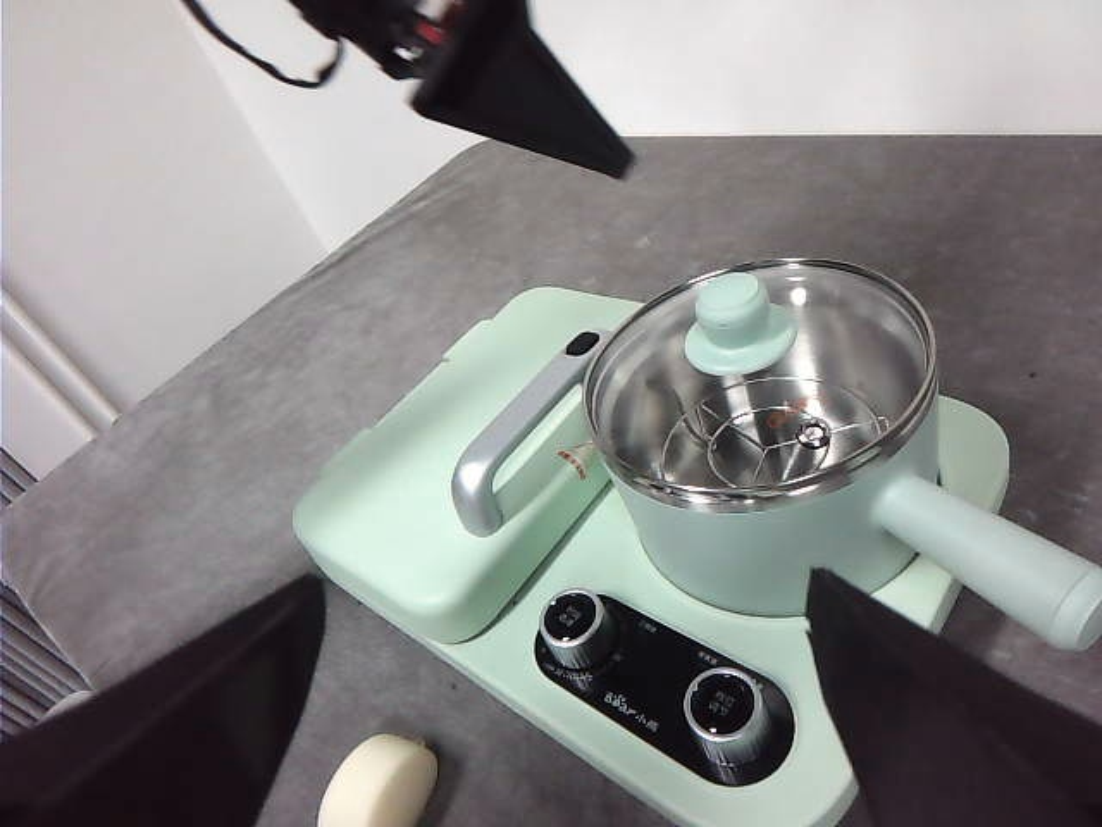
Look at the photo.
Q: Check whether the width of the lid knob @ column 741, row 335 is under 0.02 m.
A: No
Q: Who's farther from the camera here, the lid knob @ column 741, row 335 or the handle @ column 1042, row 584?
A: The lid knob
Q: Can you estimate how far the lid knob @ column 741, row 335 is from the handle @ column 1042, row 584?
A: 0.141 m
